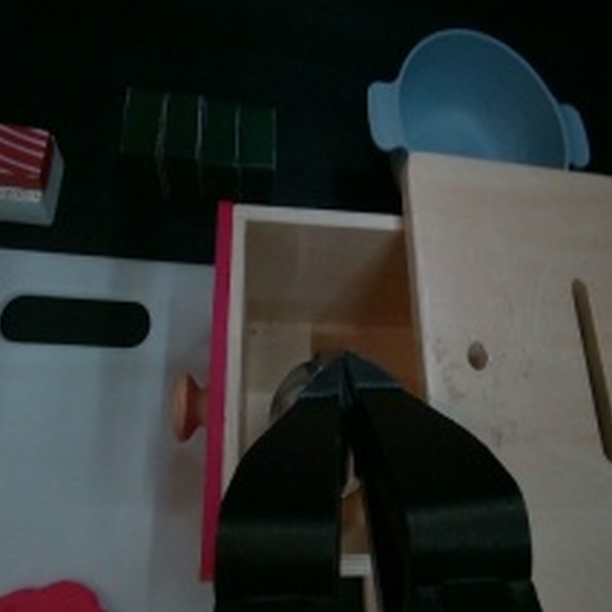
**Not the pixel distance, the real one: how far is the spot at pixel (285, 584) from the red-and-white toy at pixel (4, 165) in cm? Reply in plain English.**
From the spot at pixel (285, 584) to the red-and-white toy at pixel (4, 165) it is 25.7 centimetres.

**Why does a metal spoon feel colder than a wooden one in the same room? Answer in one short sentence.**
Metal conducts heat away from your hand faster than wood does.

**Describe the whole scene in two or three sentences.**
A black gripper reaches over an open wooden drawer with a pinkish-red front and a round wooden knob. A blue bowl with two handles sits behind the wooden unit, and a row of dark green blocks and a red-and-white block are on the dark surface. On the left is a white board with an oblong handle hole, with part of a bright pinkish-red item at the bottom corner.

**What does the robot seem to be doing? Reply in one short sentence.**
The gripper seems to be reaching into an open wooden drawer to pick up or put down an object.

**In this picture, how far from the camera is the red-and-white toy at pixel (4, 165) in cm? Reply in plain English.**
The red-and-white toy at pixel (4, 165) sits 24.9 centimetres from the camera.

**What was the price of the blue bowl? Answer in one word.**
Unknown

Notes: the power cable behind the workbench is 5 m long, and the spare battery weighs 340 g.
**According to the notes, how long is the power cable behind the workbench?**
5 m

